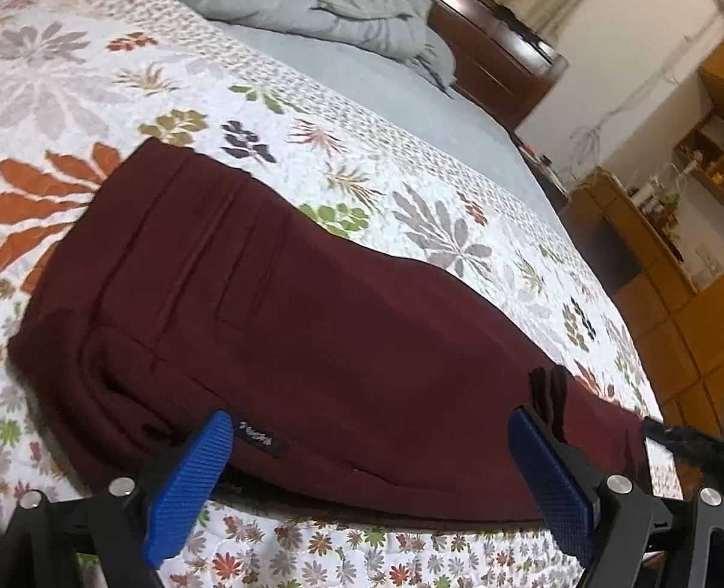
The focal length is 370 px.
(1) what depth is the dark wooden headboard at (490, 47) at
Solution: 149.7 centimeters
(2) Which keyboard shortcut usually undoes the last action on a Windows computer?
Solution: Ctrl+Z
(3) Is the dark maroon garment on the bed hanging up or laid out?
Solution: It is laid out on the bed with one end folded over.
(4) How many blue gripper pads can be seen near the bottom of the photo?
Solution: Two blue pads
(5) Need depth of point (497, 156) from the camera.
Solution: 105.7 centimeters
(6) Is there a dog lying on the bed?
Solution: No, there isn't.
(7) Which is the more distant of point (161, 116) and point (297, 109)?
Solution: point (297, 109)
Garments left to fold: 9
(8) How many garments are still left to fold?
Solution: There are 9 garments left to fold.
